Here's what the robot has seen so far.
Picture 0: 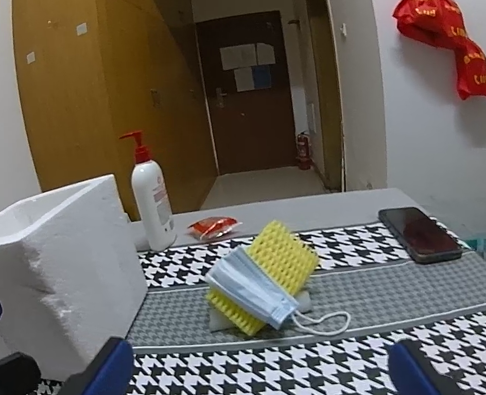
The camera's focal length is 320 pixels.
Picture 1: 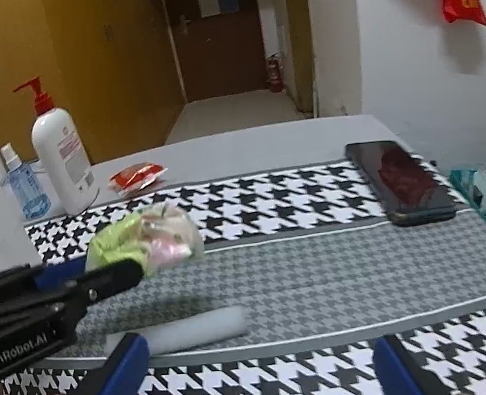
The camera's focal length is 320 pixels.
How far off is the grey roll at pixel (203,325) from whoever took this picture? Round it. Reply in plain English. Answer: Its depth is about 8 inches.
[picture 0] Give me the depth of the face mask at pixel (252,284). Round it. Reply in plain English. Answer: Maybe 12 inches.
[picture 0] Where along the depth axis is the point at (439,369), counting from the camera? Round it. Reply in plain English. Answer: 8 inches, roughly.
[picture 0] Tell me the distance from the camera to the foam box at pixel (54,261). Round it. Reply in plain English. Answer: It's roughly 9 inches from the lens.
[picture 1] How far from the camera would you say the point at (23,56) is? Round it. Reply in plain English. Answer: It's about 44 inches away.
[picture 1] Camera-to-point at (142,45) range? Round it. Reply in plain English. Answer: Somewhere near 94 inches.
